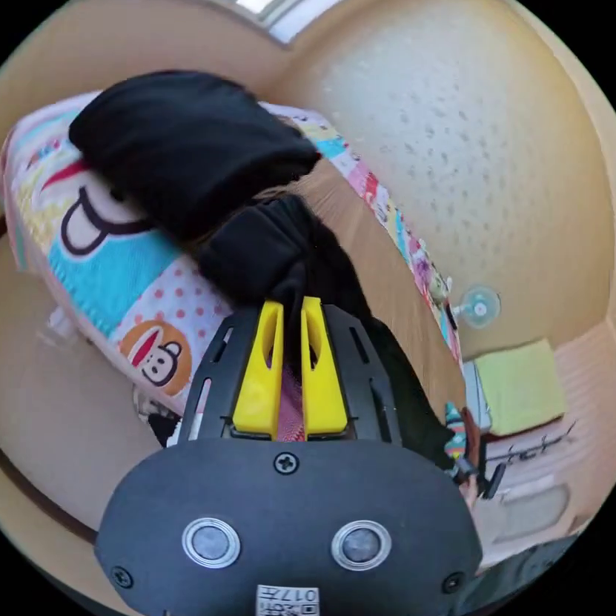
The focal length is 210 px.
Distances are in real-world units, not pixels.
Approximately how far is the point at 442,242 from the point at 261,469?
2.077 metres

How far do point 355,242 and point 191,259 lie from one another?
525 millimetres

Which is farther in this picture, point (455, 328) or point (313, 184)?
point (455, 328)

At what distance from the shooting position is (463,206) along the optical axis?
1339 mm

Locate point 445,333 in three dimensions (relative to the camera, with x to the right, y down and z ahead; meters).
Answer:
(1.024, 0.192, 1.361)

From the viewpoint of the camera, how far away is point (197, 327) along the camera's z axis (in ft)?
0.662

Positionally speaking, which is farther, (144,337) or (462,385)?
(462,385)

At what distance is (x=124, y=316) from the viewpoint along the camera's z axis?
0.148 metres

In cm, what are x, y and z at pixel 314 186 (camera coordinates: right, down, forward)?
(2.5, -37.2, 57.8)

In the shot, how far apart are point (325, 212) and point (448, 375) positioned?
1.189m

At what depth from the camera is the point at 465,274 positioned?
5.551 feet

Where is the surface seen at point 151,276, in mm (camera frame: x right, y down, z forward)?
(-158, -31, 173)

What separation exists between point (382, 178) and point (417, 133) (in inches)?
19.04

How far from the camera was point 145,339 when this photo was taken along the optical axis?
0.160 metres

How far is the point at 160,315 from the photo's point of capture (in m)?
0.173

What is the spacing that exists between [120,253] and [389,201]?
170.2cm

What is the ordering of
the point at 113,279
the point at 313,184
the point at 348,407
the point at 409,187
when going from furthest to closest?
the point at 409,187 > the point at 313,184 > the point at 113,279 > the point at 348,407

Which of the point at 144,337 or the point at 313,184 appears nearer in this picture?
the point at 144,337

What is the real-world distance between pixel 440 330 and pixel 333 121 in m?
1.743

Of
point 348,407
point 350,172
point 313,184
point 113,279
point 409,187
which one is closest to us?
point 348,407

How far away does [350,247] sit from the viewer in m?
0.586

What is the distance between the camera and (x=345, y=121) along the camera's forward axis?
47.90 inches

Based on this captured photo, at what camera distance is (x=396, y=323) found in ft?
2.128
